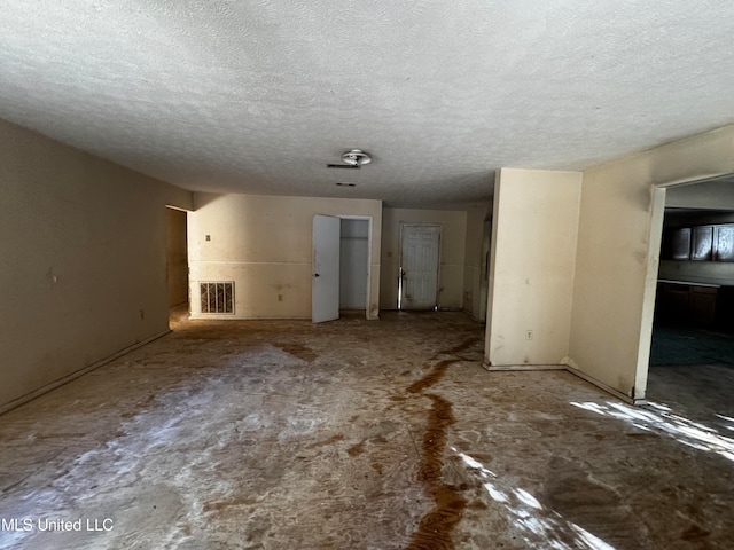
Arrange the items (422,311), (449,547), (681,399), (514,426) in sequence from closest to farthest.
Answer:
(449,547) < (514,426) < (681,399) < (422,311)

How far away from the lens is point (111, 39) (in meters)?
1.40

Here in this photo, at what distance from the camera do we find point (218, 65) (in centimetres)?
160

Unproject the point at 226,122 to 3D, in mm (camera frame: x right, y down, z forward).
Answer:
(-1076, -1173, 2363)

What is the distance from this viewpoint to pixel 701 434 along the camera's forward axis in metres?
2.44

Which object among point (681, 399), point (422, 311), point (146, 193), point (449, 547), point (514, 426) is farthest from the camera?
point (422, 311)

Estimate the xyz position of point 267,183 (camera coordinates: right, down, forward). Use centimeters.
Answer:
(-153, -140, 475)

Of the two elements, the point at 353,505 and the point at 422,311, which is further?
the point at 422,311

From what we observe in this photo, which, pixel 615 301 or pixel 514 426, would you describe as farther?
pixel 615 301

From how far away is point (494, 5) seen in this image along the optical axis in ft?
3.82

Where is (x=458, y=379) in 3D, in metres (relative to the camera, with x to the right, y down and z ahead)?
(1.01, 1.17, 3.43)

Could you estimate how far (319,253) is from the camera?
5.74 metres

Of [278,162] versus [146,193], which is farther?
[146,193]

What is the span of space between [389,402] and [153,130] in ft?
10.2

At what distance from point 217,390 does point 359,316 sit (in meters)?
3.60

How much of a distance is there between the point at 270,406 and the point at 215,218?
421cm

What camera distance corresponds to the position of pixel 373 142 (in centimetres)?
274

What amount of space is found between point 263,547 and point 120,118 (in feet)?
9.64

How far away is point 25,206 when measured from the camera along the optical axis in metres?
2.62

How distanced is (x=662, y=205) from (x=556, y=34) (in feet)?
8.18

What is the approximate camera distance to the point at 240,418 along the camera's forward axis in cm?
254

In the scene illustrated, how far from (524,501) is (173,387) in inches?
123

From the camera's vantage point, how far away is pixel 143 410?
104 inches
